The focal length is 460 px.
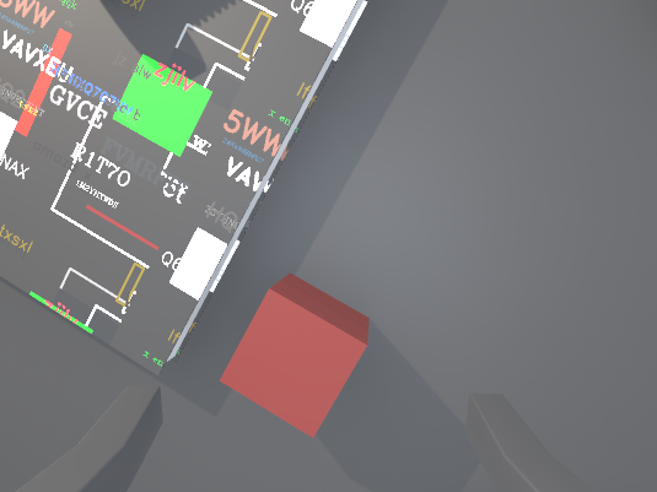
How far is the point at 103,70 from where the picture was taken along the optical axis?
0.502 feet

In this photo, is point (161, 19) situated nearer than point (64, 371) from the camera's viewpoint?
Yes

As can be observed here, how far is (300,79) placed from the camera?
14.6 centimetres

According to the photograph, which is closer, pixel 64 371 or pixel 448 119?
pixel 448 119

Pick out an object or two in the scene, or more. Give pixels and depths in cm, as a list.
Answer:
- book [119,114]: 15.4 cm
- cube [297,352]: 13.5 cm

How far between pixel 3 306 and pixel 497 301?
19.4 cm

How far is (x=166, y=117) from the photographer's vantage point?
15.2 cm

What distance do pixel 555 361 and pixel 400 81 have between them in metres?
0.11

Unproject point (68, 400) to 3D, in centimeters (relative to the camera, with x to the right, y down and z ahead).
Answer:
(-10.6, 6.3, 18.2)

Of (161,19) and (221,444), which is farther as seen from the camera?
(221,444)

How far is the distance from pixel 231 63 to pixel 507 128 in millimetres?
95

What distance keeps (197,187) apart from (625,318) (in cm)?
15.0

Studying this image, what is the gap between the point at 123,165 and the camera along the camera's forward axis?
6.10 inches

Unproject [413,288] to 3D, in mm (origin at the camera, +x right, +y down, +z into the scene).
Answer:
(30, 15, 163)

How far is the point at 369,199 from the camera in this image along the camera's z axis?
16.2cm

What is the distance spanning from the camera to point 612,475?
0.530 ft

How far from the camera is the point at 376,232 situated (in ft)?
0.54

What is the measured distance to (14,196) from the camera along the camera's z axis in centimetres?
16.0
